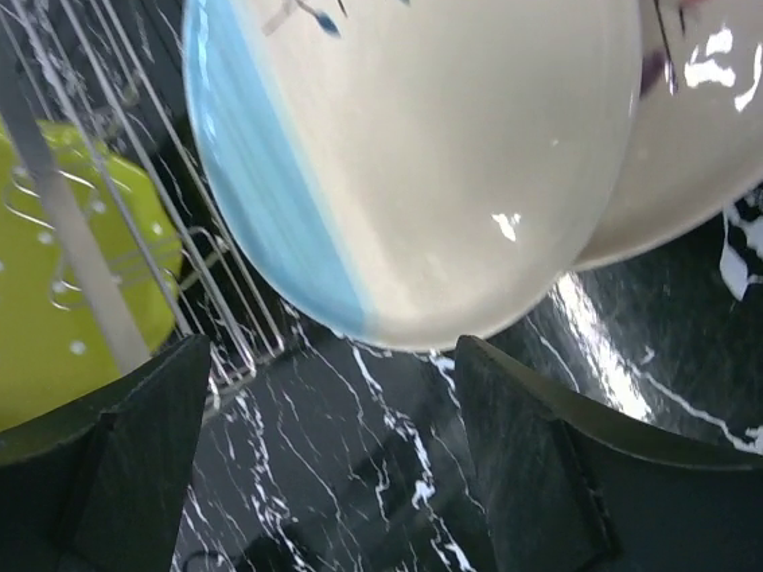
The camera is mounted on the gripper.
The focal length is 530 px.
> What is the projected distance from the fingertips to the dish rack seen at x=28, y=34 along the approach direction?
Around 13.6 in to go.
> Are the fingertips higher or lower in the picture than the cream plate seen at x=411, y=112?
The fingertips are lower in the picture.
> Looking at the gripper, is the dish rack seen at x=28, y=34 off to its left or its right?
It's left for the dish rack seen at x=28, y=34.
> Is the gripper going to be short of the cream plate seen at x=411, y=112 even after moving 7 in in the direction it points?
No
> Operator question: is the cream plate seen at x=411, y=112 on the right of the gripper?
Yes
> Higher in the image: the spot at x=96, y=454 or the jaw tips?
The jaw tips are higher in the image.
